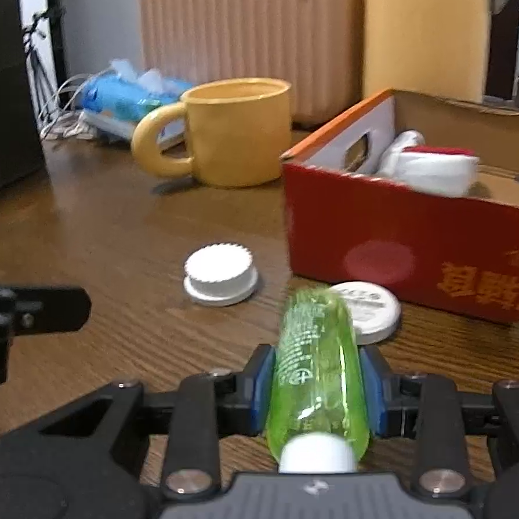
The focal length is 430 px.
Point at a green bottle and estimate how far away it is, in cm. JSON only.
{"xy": [317, 412], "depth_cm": 11.1}
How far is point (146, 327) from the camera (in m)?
0.22
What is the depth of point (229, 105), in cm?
32.3
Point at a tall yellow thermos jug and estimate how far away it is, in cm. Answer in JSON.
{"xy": [430, 3], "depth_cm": 36.9}
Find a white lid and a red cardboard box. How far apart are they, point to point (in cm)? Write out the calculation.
White lid: at (221, 275), depth ≈ 23.0 cm
Red cardboard box: at (494, 254), depth ≈ 19.4 cm
Gap across the image ≈ 13.7 cm
Depth gap = 23.0 - 19.4 = 3.6 cm
Distance = sqrt(gap across the image^2 + depth gap^2) = sqrt(13.7^2 + 3.6^2) = 14.2 cm
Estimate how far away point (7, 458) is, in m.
0.05
